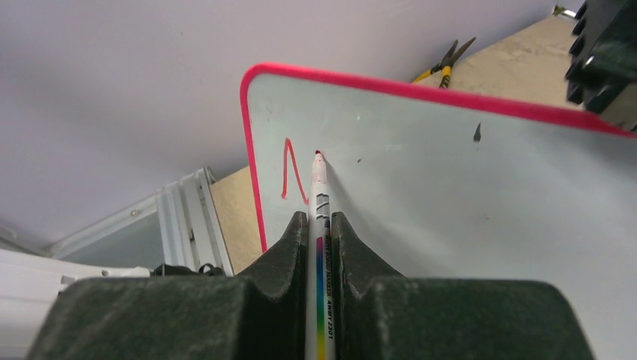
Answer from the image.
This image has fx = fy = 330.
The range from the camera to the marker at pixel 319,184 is 16.5 cm.
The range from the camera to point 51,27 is 34.7 cm.
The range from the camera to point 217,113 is 50.1 cm.
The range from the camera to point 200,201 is 52.7 cm.
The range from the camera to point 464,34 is 59.0 cm.
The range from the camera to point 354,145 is 17.3 cm.
